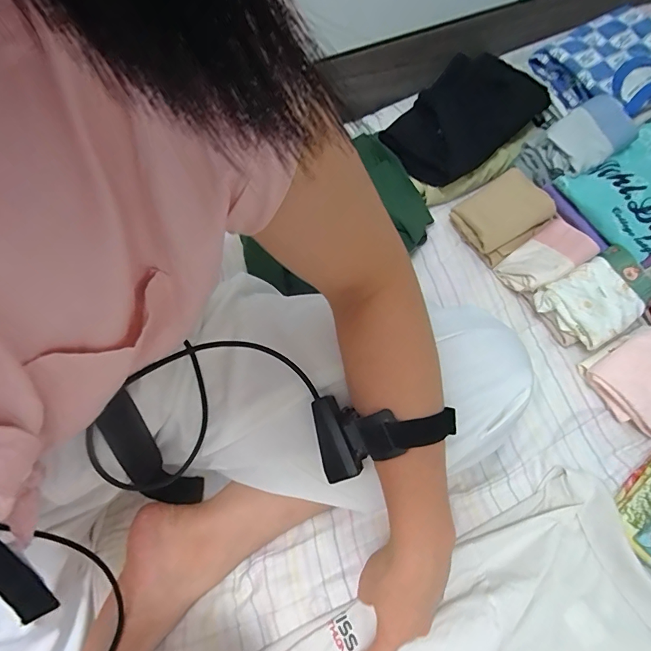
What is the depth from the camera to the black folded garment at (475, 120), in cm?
59.0
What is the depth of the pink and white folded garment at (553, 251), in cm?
51.0
